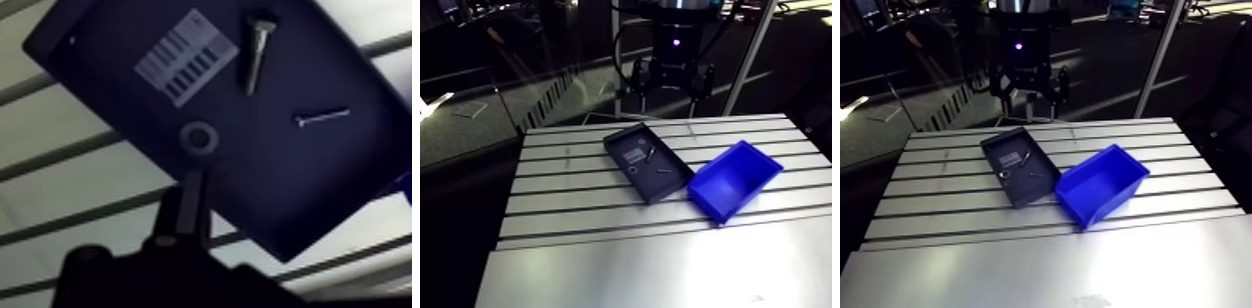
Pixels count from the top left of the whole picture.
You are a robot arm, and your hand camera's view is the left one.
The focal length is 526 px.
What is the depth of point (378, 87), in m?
0.30
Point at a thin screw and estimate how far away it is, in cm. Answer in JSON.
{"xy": [322, 118], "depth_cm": 30.6}
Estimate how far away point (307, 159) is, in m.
0.32
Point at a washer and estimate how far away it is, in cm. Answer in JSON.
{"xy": [201, 138], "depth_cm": 31.3}
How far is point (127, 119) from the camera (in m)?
0.29
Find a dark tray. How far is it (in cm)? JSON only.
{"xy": [286, 196], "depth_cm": 33.4}
